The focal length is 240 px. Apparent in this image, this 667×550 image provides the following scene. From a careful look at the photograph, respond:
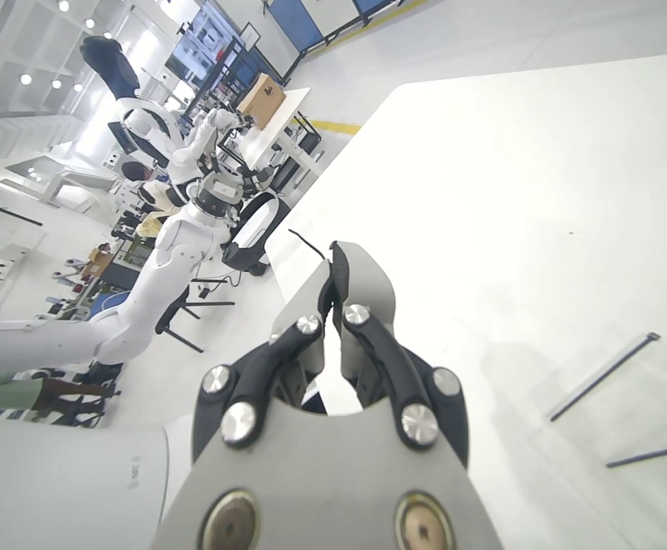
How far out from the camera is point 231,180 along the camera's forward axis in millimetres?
458

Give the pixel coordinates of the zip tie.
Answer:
(307, 241)

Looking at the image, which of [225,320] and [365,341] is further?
[225,320]

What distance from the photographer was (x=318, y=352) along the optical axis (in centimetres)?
8.4

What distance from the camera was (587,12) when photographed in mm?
1144

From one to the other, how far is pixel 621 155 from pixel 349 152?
52.1 centimetres

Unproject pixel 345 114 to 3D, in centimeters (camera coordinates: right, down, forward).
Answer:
(-4.8, -151.4, 244.4)

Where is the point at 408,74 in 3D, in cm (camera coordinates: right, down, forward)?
(50.2, -158.8, 200.1)

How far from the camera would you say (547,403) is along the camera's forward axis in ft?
0.665

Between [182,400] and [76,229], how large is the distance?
10.870 feet

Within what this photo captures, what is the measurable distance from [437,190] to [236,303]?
209.3 centimetres

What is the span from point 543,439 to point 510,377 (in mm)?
48

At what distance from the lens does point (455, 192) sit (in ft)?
1.178

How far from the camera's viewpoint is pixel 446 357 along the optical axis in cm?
27.0

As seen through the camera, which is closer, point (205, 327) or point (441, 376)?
point (441, 376)

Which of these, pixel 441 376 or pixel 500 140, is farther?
pixel 500 140

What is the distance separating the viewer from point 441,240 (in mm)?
341

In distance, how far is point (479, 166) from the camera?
351 millimetres
